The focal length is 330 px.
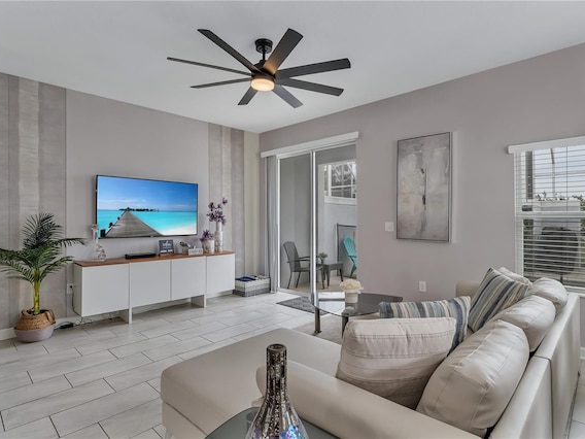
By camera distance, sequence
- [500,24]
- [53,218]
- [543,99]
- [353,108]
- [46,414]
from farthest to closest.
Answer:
[353,108]
[53,218]
[543,99]
[500,24]
[46,414]

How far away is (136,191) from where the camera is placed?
430 centimetres

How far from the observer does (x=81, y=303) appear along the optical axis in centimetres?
358

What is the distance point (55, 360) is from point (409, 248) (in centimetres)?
373

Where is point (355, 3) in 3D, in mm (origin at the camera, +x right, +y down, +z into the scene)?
(445, -1513, 2325)

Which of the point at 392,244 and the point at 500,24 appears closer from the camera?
the point at 500,24

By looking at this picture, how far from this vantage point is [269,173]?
227 inches

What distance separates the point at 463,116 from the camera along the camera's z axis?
354 centimetres

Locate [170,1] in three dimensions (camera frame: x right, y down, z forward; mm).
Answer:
(-842, -1505, 2310)

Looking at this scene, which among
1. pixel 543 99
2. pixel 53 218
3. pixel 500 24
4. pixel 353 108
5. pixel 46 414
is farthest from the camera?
pixel 353 108

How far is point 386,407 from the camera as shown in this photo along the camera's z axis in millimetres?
999

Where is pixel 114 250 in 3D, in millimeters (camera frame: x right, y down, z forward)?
(-2226, 393, 4208)

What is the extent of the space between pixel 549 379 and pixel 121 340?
3512mm

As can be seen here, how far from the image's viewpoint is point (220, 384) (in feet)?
5.08

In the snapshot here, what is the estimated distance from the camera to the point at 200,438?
4.89ft

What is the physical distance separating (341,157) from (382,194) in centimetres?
99

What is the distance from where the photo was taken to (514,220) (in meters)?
3.23

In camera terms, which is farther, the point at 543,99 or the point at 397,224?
the point at 397,224

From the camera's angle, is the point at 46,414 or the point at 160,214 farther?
the point at 160,214

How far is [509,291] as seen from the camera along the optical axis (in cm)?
203

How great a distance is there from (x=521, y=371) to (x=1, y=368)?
11.9ft

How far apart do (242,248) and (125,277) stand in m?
2.12

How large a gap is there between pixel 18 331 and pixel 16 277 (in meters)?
0.56
